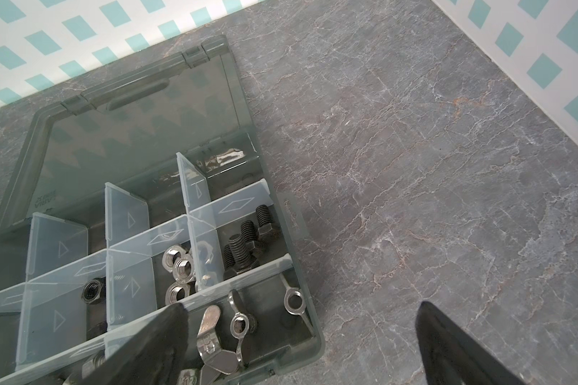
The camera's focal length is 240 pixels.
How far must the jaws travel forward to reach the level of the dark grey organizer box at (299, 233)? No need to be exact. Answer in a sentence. Looking down the gripper's axis, the fingertips are behind the dark grey organizer box at (299, 233) by 14 centimetres.
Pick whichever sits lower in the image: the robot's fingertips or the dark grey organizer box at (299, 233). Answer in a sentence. In the image, the robot's fingertips appear lower than the dark grey organizer box at (299, 233).
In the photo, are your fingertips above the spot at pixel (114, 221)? No.
